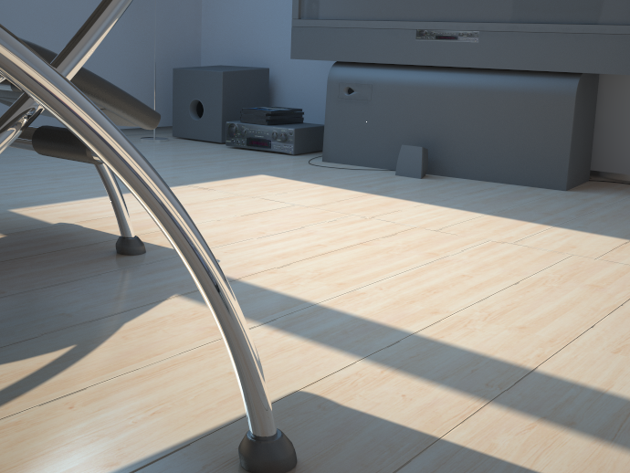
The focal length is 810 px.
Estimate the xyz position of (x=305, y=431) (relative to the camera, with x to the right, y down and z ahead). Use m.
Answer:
(-0.01, 0.27, 1.15)

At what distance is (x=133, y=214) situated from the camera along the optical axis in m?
2.57

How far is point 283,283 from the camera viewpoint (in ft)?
6.13

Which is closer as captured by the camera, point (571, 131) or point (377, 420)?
point (377, 420)

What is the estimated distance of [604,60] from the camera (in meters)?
3.24

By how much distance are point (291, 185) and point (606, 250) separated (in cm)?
133

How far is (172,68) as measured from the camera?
5.01 metres

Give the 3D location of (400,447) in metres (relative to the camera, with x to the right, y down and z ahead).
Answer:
(0.12, 0.29, 1.11)

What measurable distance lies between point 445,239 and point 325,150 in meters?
1.69

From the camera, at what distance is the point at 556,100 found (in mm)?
3347

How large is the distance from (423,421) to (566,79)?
2505 mm

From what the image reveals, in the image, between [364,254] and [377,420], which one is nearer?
[377,420]

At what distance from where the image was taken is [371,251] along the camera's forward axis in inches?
86.7

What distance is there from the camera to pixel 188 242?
0.86m

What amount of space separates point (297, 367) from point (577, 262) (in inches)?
42.8

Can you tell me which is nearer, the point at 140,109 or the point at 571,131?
the point at 140,109

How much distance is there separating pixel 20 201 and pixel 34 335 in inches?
52.9

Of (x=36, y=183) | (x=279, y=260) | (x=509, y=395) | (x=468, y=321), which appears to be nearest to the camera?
(x=509, y=395)

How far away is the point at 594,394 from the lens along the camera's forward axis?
4.29ft

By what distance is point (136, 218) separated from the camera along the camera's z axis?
2504mm

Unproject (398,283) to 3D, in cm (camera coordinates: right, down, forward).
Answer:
(20, 11, 190)

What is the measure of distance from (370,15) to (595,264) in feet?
6.70

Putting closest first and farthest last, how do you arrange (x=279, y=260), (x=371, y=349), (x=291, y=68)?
1. (x=371, y=349)
2. (x=279, y=260)
3. (x=291, y=68)
